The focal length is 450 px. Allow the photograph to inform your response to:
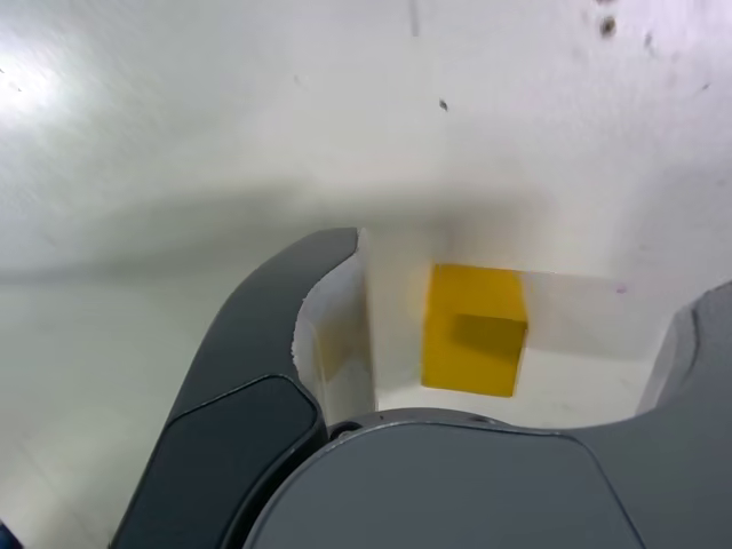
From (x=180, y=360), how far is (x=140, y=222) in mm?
92

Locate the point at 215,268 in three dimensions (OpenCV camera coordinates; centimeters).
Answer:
(-7.8, -0.4, 23.7)

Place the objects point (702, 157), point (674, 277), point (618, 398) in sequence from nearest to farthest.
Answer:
point (702, 157)
point (674, 277)
point (618, 398)

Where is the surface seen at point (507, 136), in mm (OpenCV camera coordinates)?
(58, -55, 178)

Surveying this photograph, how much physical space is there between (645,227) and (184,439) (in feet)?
0.625

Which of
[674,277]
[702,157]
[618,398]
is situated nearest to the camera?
[702,157]

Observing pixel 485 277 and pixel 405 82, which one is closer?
pixel 405 82

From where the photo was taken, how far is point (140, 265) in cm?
24.8

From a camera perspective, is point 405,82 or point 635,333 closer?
point 405,82

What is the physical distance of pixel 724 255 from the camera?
0.182 meters

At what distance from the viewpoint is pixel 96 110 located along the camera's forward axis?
20.8 centimetres

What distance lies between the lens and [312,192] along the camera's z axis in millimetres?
207

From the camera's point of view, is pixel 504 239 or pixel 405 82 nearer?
pixel 405 82

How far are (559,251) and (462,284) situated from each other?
0.046 meters

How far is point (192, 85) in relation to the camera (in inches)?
7.61

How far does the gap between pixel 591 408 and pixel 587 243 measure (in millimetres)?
98

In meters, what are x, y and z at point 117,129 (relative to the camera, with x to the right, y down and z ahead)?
(-0.117, -0.069, 0.211)

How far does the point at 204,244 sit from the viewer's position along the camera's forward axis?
232mm

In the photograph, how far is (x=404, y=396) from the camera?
0.257m

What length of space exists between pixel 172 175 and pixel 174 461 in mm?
183

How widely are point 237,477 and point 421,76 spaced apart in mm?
159

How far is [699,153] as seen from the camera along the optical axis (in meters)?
0.166

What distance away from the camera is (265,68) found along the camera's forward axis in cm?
18.4
